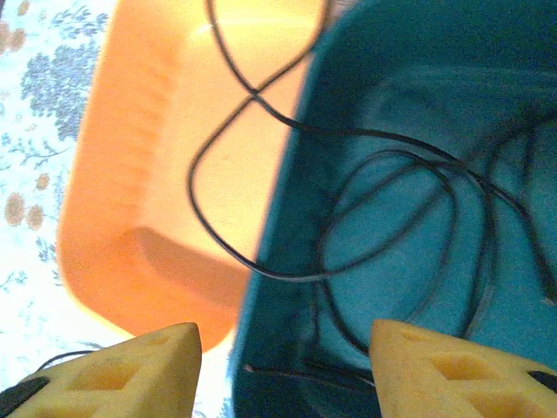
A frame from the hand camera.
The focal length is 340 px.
Which direction of camera yaw, left or right, would take the orange bin @ x=157, y=174 farther from the middle of the image? Answer: Right.
In a list sorted by increasing x-coordinate, would an object exactly at the image centre come after or before the orange bin @ x=157, y=174? Answer: After.
